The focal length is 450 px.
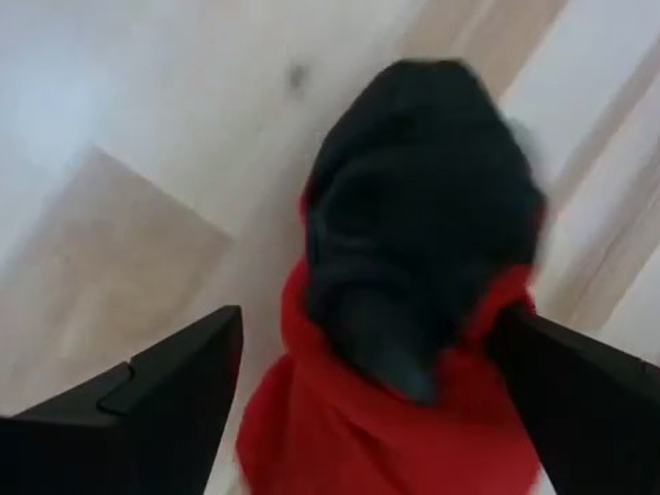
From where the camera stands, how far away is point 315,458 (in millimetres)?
112

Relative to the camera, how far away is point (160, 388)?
0.066 meters

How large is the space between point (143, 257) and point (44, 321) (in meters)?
0.034

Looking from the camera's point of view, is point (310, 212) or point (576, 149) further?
point (576, 149)

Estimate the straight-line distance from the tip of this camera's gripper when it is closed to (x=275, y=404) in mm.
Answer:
35

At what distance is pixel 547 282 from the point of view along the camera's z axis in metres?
0.176

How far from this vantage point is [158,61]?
0.130m

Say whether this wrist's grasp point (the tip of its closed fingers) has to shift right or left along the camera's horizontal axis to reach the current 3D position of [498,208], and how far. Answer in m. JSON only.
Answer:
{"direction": "right", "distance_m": 0.028}

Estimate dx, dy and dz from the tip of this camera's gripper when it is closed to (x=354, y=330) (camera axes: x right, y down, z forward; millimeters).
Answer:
(-5, -2, -9)

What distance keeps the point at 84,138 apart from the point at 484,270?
11.5cm

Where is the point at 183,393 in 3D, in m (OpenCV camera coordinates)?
(-0.024, 0.024, 0.074)

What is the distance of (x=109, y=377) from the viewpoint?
0.069 m

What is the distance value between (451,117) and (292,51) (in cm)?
6.0

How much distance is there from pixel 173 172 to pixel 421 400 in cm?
9.6

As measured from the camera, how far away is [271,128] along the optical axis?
0.141m

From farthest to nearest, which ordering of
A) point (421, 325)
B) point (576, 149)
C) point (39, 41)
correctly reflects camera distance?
point (576, 149) → point (39, 41) → point (421, 325)

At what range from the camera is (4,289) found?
0.128m

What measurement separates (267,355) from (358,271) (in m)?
0.065

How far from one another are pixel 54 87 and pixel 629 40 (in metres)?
0.200

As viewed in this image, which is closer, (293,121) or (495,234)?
(495,234)

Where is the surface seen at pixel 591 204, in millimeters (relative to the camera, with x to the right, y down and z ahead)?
(104, -17, 176)

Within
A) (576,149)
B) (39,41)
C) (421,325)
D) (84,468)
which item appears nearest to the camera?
(84,468)

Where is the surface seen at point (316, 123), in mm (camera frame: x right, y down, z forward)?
(-4, -40, 144)

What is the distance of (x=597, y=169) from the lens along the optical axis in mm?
175

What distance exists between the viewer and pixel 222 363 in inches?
3.57

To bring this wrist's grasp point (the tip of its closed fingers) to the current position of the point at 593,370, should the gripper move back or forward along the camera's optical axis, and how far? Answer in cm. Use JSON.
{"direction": "back", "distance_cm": 3.8}

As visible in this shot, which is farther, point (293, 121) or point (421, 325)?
point (293, 121)
